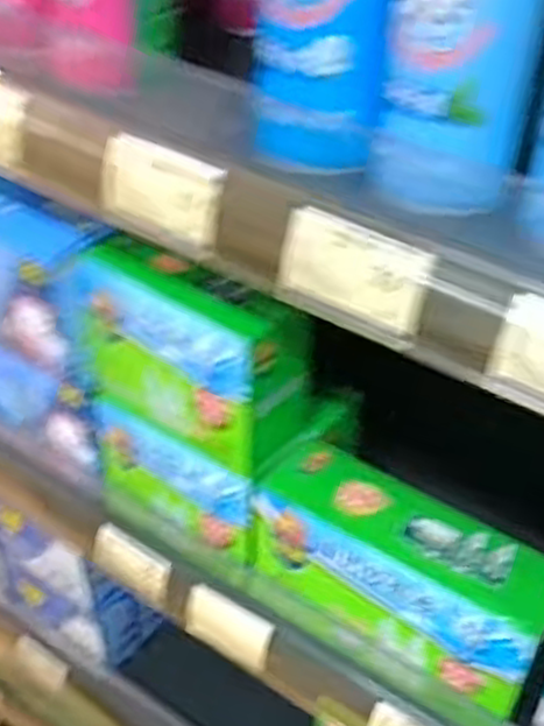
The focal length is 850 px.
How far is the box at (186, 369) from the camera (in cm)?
52.1
